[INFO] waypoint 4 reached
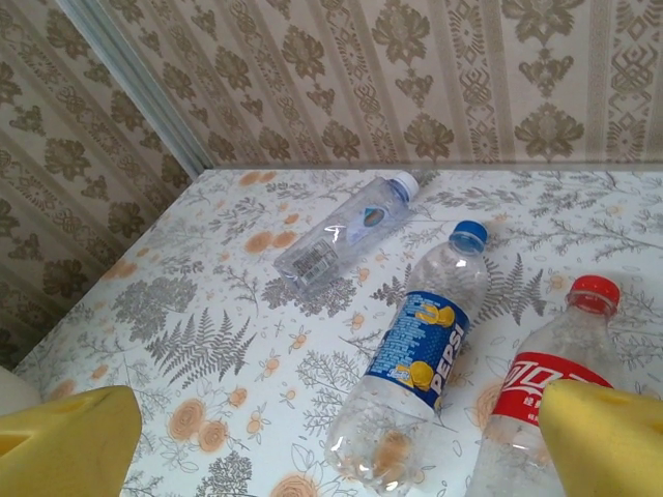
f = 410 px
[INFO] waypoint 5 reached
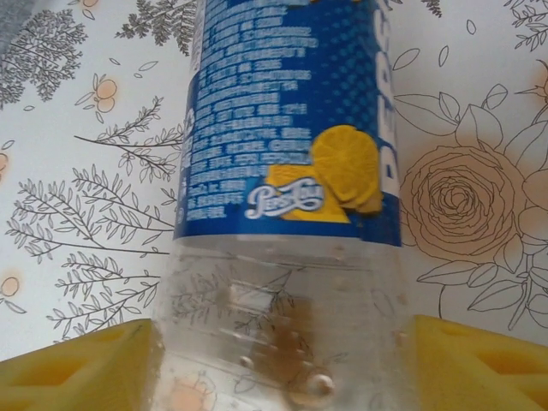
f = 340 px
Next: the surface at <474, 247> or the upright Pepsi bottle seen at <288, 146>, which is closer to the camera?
upright Pepsi bottle seen at <288, 146>
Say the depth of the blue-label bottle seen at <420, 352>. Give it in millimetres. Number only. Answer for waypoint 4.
282
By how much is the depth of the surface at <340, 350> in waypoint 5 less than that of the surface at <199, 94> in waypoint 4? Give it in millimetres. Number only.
578
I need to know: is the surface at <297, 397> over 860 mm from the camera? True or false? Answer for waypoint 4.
False
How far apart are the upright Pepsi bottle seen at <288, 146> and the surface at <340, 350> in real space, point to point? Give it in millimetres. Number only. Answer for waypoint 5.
76
